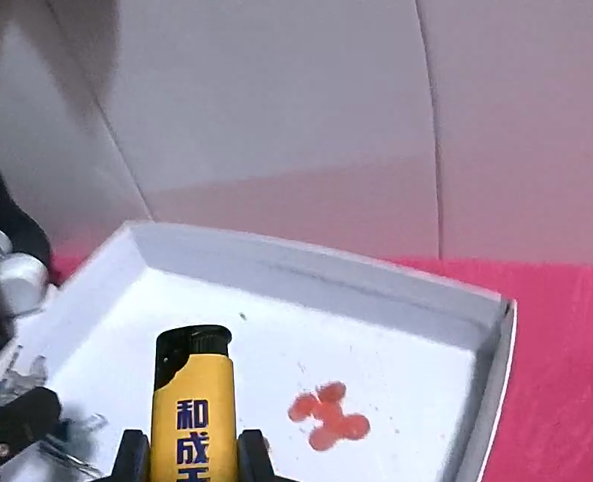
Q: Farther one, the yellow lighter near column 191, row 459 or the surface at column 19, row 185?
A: surface at column 19, row 185
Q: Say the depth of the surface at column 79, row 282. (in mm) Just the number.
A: 270
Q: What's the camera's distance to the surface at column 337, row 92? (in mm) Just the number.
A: 234
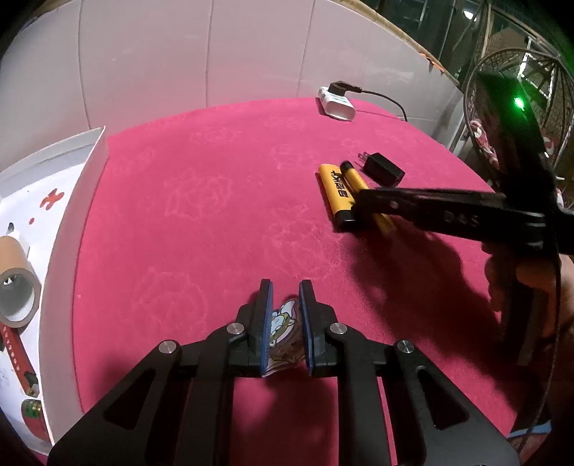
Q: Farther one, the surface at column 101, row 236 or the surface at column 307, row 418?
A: surface at column 101, row 236
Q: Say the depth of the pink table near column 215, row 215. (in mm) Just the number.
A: 162
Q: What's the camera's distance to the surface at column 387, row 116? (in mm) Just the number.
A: 425
